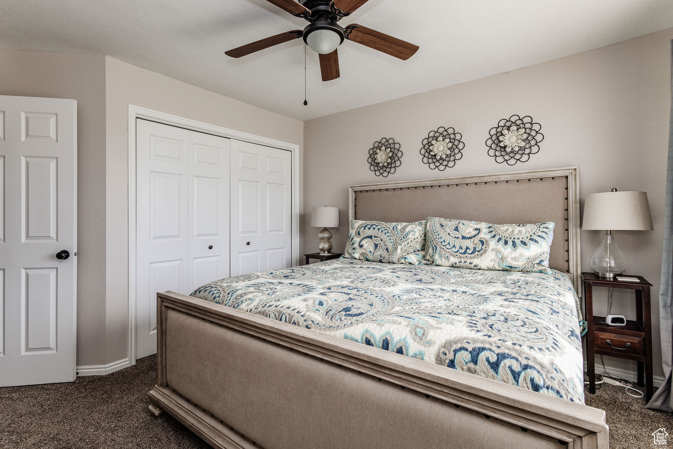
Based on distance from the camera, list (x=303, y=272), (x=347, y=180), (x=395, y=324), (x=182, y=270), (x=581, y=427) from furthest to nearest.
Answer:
(x=347, y=180), (x=182, y=270), (x=303, y=272), (x=395, y=324), (x=581, y=427)

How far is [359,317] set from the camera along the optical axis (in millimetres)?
1223

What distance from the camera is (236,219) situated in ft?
11.5

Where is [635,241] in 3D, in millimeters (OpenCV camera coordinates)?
(2096, 121, 2295)

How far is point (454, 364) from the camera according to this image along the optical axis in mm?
942

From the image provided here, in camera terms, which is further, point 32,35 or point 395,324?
point 32,35

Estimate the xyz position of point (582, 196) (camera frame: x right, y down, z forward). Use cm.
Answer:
(186, -21, 247)

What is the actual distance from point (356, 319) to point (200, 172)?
99.0 inches

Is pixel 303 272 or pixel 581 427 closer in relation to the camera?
pixel 581 427

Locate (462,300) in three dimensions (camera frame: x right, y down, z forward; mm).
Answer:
(549, 331, 1427)

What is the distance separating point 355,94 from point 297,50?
100cm

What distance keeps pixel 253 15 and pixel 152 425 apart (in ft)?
8.09

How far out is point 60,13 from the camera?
1986 millimetres

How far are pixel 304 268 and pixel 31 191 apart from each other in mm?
1966

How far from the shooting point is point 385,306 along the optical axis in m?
1.35

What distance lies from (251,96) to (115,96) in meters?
1.21

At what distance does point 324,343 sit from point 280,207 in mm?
3011

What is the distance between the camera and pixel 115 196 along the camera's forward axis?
2514 mm

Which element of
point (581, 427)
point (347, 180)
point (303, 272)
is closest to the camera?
point (581, 427)

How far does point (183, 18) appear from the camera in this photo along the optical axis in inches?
81.6

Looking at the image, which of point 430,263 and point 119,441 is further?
point 430,263

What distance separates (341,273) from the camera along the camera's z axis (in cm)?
219

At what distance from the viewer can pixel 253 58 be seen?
2.56 m
